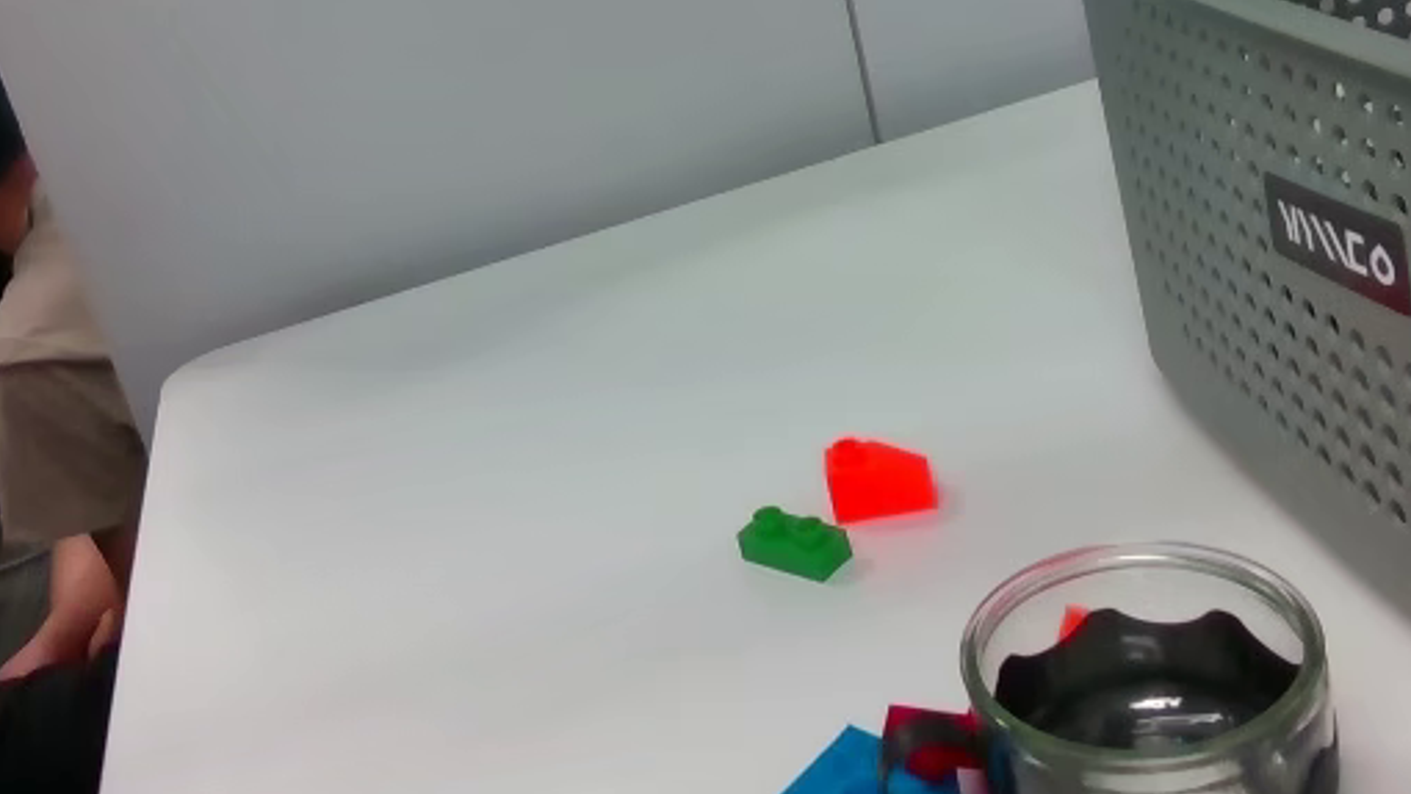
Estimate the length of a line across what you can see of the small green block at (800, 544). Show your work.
Real size ≈ 3.4 cm
Opposite edges: (743, 529), (847, 558)
Apparent size = √((847 - 743)² + (558 - 529)²) = 108 px
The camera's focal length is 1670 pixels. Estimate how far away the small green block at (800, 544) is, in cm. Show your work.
Depth = focal length × real size / apparent size = 1670 × 3.4 / 108 = 52.6 cm
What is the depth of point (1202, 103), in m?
0.443
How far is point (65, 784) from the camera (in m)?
1.335
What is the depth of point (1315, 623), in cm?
36.5
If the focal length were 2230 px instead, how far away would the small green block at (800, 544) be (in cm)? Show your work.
Depth = focal length × real size / apparent size = 2230 × 3.4 / 108 = 70.2 cm
